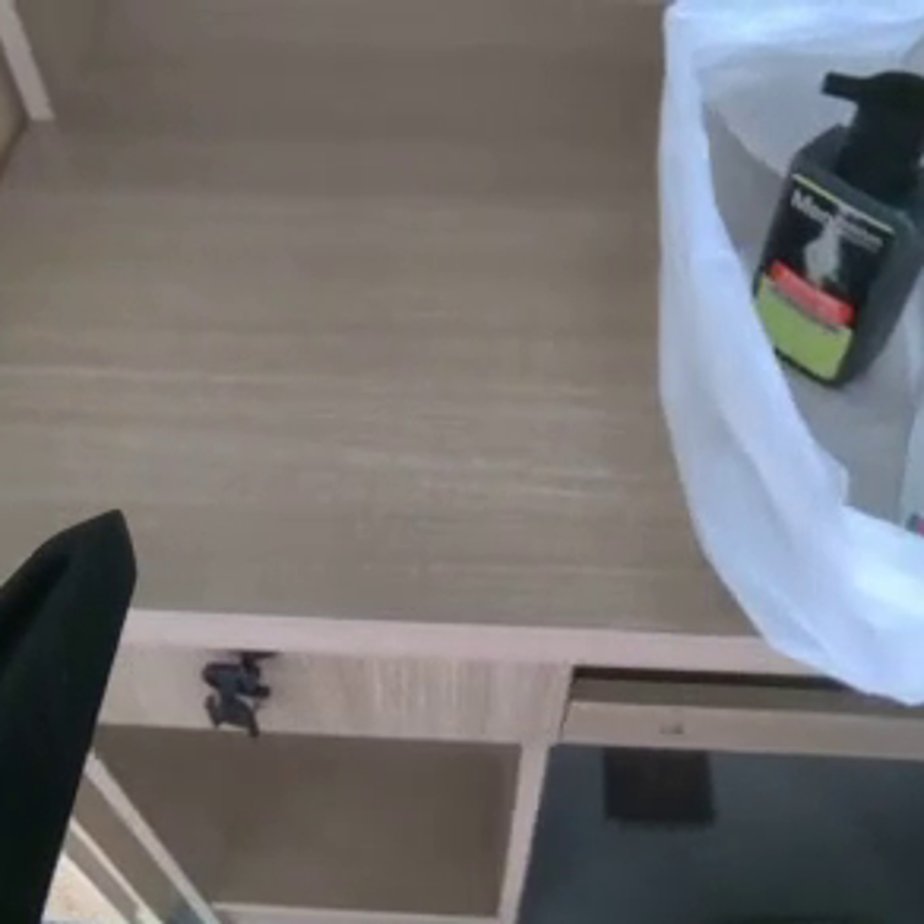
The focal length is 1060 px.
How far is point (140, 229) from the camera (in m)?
0.555
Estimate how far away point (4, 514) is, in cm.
45.4
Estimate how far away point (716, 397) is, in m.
0.388
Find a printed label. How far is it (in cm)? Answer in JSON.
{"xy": [827, 242], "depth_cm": 44.2}
